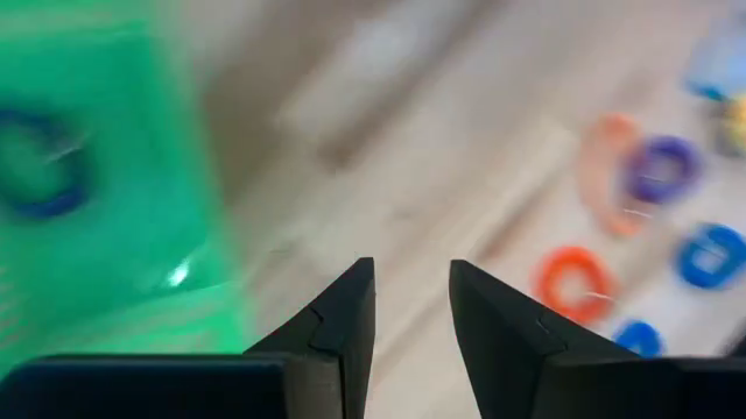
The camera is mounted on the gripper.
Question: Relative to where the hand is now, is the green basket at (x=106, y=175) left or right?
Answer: Left, that's it.

